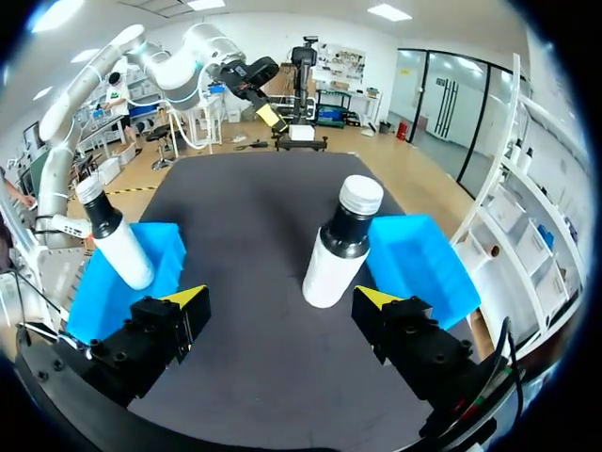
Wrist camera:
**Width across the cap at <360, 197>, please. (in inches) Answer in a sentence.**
In reality, the cap at <360, 197> is 1.5 in wide.

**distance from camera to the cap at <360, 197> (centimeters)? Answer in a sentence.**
The range from the camera to the cap at <360, 197> is 16.4 cm.

